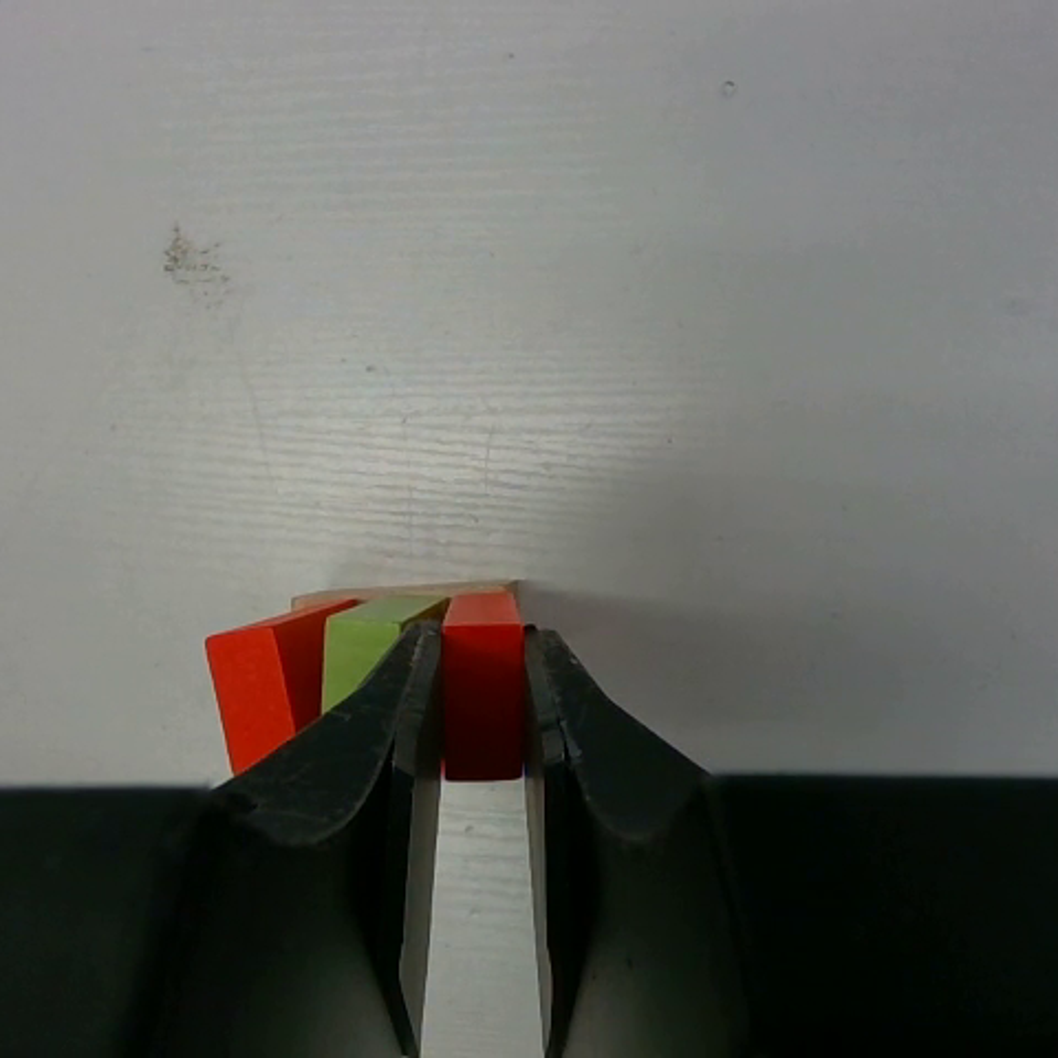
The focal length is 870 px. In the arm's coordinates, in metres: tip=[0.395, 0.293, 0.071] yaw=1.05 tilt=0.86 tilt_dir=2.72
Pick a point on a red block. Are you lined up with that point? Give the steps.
Red block: at (481, 633)
Where the gripper would land, going straight down: (481, 646)
Error right in the image ≈ 0.002 m
Error up in the image ≈ 0.005 m
Image right, in the arm's axes = (cos(yaw), sin(yaw)) = (cos(1.05), sin(1.05)) = (0.498, 0.867)
Image up, in the arm's axes = (-sin(yaw), cos(yaw)) = (-0.867, 0.498)
Move = error right * image right + error up * image up = 0.002 * (0.498, 0.867) + 0.005 * (-0.867, 0.498) = (-0.003, 0.004) m
Goal = tip + move = (0.395, 0.293) + (-0.003, 0.004) = (0.392, 0.297) m
Length of the move = sqrt((-0.003)^2 + 0.004^2) = 0.005 m
Lined up (within 0.02 m)? 0.005 < 0.02, so yes
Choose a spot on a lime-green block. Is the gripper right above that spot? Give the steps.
Lime-green block: at (360, 633)
Where the gripper would land, going straight down: (481, 646)
Error right in the image ≈ -0.019 m
Error up in the image ≈ 0.003 m
Image right, in the arm's axes = (cos(yaw), sin(yaw)) = (cos(1.05), sin(1.05)) = (0.498, 0.867)
Image up, in the arm's axes = (-sin(yaw), cos(yaw)) = (-0.867, 0.498)
Move = error right * image right + error up * image up = -0.019 * (0.498, 0.867) + 0.003 * (-0.867, 0.498) = (-0.012, -0.015) m
Goal = tip + move = (0.395, 0.293) + (-0.012, -0.015) = (0.383, 0.278) m
Length of the move = sqrt((-0.012)^2 + (-0.015)^2) = 0.019 m
Lined up (within 0.02 m)? 0.019 < 0.02, so yes
